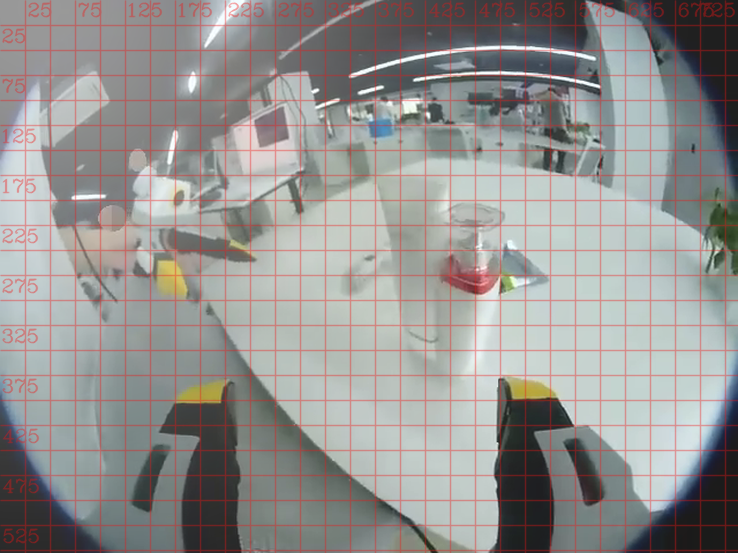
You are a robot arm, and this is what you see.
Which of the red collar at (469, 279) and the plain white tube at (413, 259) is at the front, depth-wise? Comparing the red collar at (469, 279) and the plain white tube at (413, 259), the smaller distance from the camera belongs to the red collar.
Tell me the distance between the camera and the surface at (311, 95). From the lens, the surface at (311, 95) is about 386.7 cm away.
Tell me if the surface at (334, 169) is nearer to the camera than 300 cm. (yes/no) No.
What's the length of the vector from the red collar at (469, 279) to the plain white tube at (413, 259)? A straight line from the red collar at (469, 279) to the plain white tube at (413, 259) would be 5.0 cm long.
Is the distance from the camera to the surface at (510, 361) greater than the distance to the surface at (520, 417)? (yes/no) Yes.
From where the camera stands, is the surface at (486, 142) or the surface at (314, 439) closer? When the surface at (486, 142) and the surface at (314, 439) are compared by distance to the camera, the closer is the surface at (314, 439).
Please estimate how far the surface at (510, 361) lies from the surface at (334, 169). The distance of the surface at (510, 361) from the surface at (334, 169) is about 402.4 cm.
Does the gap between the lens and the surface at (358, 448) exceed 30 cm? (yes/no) No.
